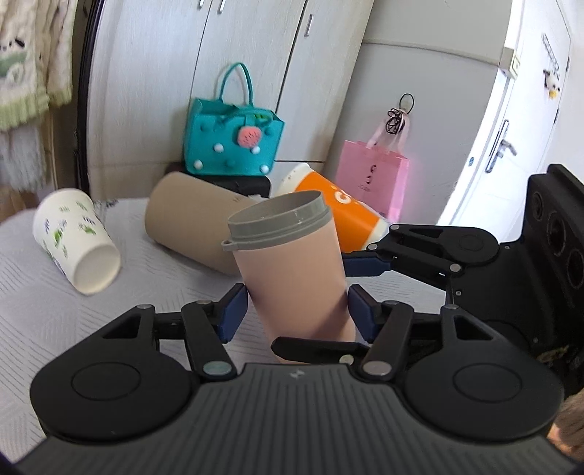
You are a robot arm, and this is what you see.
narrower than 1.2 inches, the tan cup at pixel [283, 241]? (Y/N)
N.
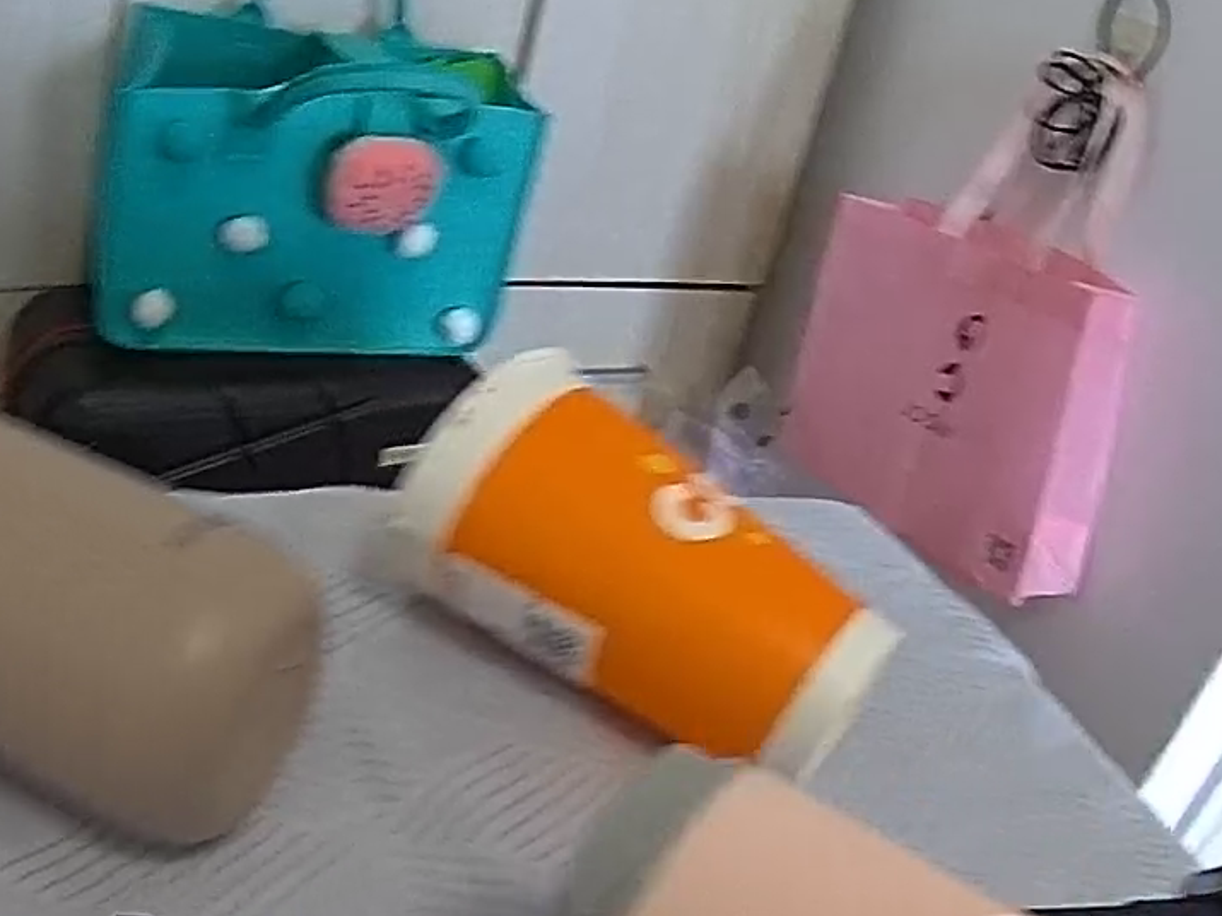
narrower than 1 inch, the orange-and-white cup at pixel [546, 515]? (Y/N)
N.
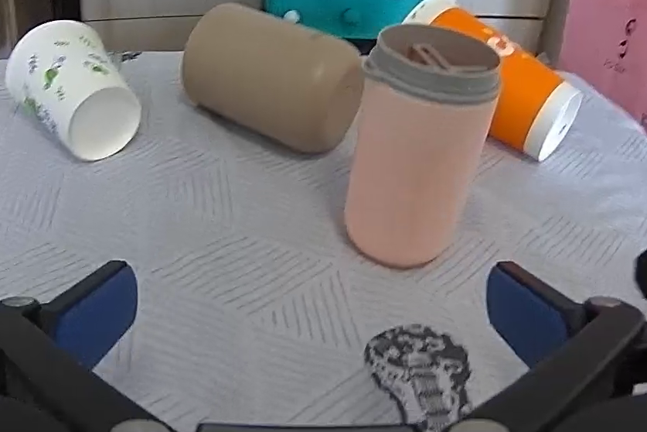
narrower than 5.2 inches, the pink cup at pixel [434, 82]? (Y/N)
Y.
